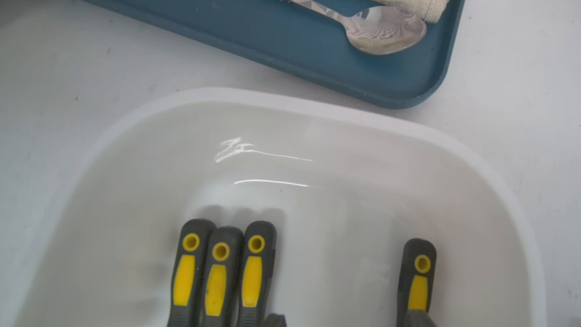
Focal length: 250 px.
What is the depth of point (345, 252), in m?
0.15
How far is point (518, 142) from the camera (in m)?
0.18
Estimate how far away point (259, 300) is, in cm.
12.7
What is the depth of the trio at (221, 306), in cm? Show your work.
Actual span ≈ 4.5 cm
Endpoints: (170, 303), (265, 310)
Span in the image = √((265 − 170)² + (310 − 303)²) = 95 px
Distance = focal length × actual span ÷ span in the image = 250 × 4.5 ÷ 95 = 11.8 cm
